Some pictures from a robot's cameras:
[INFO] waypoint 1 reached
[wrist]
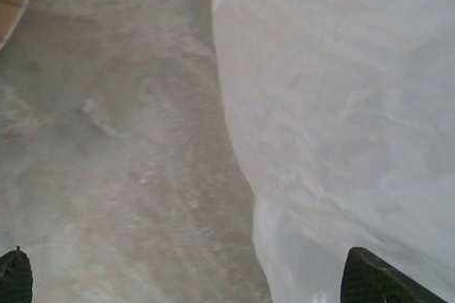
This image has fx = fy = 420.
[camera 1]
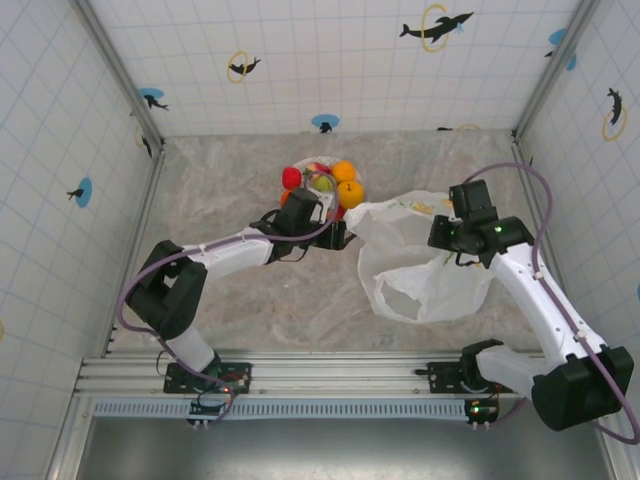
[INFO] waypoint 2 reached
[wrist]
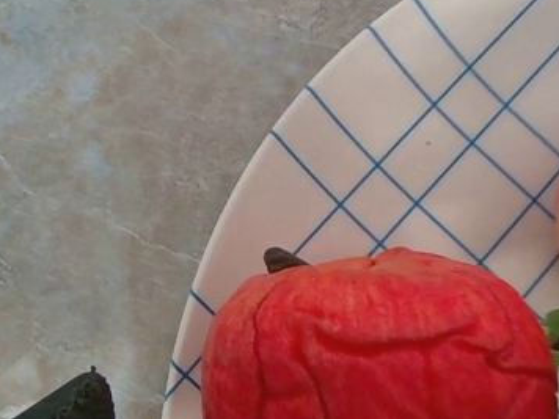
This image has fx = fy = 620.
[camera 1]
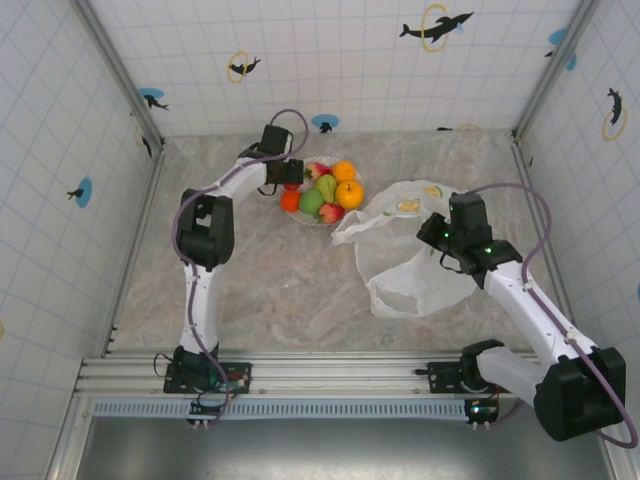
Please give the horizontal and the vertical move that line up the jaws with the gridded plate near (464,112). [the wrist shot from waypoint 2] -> right: 1.1 in, up: 0.9 in
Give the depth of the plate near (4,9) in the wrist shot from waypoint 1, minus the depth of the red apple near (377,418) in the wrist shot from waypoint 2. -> 4.1 in
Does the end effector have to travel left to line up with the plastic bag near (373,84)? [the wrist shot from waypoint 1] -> no
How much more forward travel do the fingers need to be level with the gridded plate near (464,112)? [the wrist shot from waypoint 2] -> roughly 2.6 in
